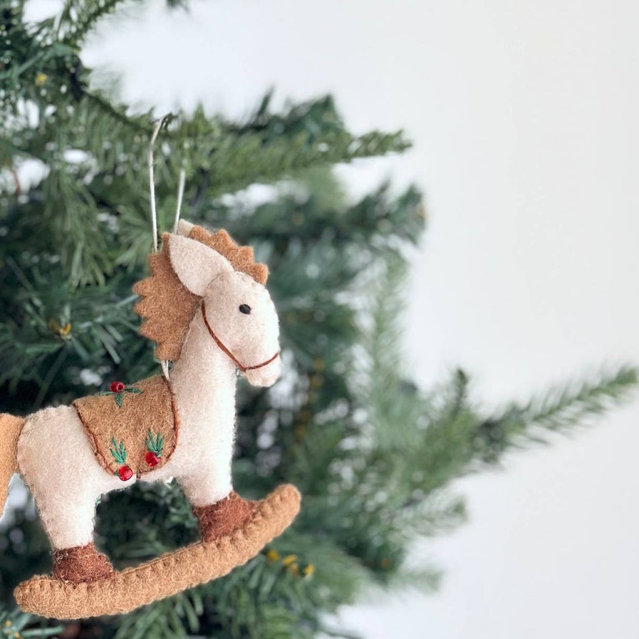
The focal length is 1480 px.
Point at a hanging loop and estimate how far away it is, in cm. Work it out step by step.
Location: (153, 203)
Endpoints: (155, 122), (166, 379)
Span in the image = √((166 - 155)² + (379 - 122)²) = 257 px
Physical span ≈ 7.9 cm
Distance from the camera = focal length · physical span / span in the image = 1480 · 7.9 / 257 = 45.5 cm
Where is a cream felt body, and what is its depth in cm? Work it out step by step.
Location: (194, 390)
Endpoints: (47, 531), (265, 269)
Span in the image = √((265 - 47)² + (531 - 269)²) = 341 px
Physical span ≈ 9.9 cm
Distance from the camera = focal length · physical span / span in the image = 1480 · 9.9 / 341 = 43.0 cm
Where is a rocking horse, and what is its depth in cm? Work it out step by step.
Location: (152, 437)
Endpoints: (54, 615), (251, 252)
Span in the image = √((251 - 54)² + (615 - 252)²) = 413 px
Physical span ≈ 12.0 cm
Distance from the camera = focal length · physical span / span in the image = 1480 · 12.0 / 413 = 43.0 cm
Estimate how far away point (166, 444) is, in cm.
42.6
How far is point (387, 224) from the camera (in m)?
0.63
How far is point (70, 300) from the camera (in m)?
0.48
